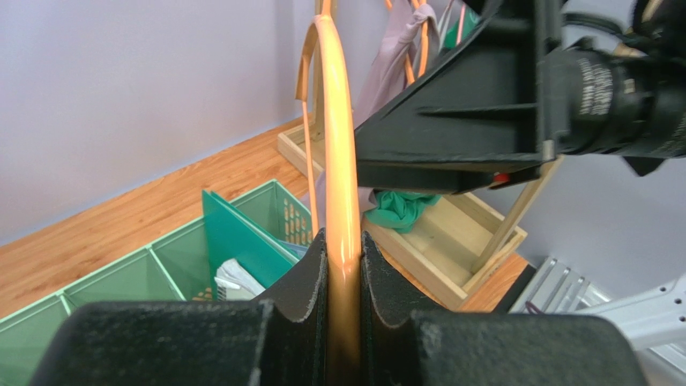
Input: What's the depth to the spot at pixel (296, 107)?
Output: 1.001 metres, roughly.
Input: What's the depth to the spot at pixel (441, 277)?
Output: 0.632 metres, roughly.
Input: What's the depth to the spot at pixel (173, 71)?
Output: 0.695 metres, roughly.
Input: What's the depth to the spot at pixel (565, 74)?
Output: 0.163 metres, roughly.
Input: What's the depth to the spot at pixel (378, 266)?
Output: 0.106 metres, roughly.
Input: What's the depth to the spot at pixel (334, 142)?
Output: 0.130 metres, roughly.
